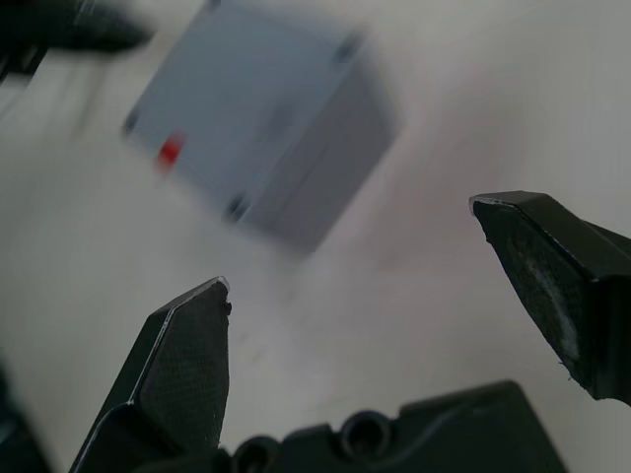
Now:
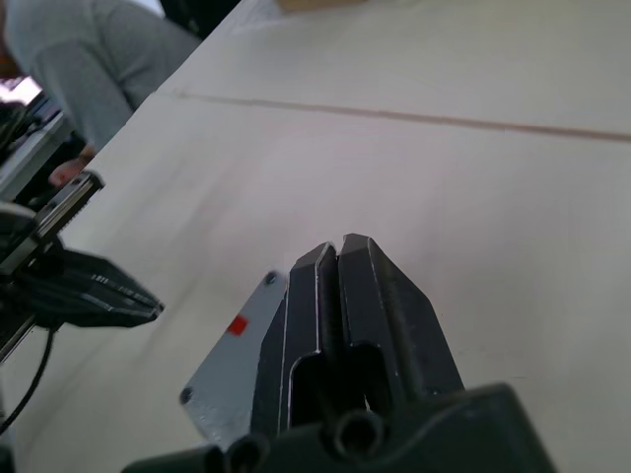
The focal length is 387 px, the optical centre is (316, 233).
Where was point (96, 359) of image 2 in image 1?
[51, 105]
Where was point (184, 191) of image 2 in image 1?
out of view
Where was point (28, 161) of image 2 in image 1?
out of view
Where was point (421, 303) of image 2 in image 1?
on the gripper
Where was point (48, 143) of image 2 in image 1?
out of view
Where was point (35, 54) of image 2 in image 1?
out of view
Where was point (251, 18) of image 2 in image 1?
out of view
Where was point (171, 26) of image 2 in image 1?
out of view
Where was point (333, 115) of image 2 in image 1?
out of view
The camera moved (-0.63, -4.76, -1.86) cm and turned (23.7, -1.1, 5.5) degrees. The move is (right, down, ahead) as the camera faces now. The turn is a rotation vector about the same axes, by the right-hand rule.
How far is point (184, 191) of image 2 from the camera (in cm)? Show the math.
In image 1: out of view, so can't triangulate
Depth: about 34.9 cm
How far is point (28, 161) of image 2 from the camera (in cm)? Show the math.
In image 1: out of view, so can't triangulate
Depth: about 93.9 cm
